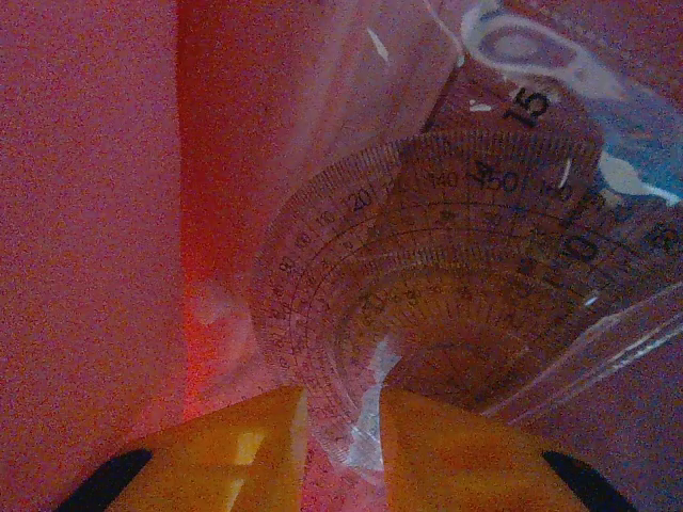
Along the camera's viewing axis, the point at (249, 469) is 59 mm out.
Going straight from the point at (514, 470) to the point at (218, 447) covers 47 mm.
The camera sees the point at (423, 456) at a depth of 63 mm.
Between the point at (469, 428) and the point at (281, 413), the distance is 33 mm.
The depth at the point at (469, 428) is 72 mm.
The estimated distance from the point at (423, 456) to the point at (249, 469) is 26 mm.
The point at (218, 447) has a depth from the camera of 71 mm.
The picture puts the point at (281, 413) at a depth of 76 mm.
